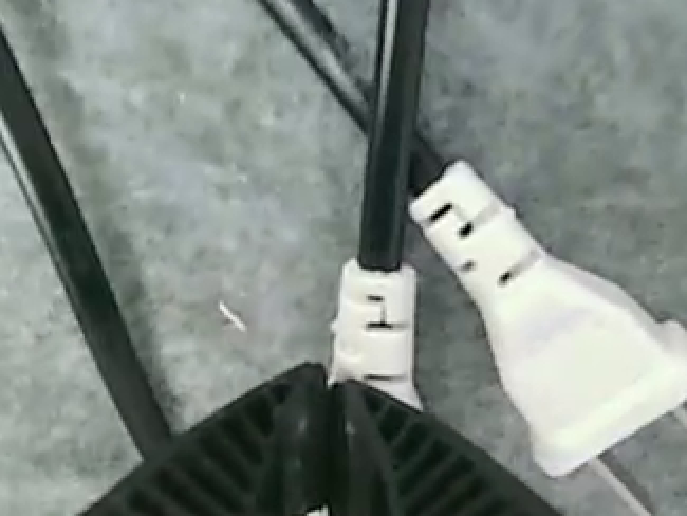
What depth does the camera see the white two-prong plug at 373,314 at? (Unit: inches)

~4.8 inches

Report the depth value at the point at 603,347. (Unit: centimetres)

~11.4 centimetres

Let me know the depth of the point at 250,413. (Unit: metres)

~0.118 metres

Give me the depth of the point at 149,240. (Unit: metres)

~0.121 metres

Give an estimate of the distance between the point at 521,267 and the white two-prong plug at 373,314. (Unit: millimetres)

~20 millimetres

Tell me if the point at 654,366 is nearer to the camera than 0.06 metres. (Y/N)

N

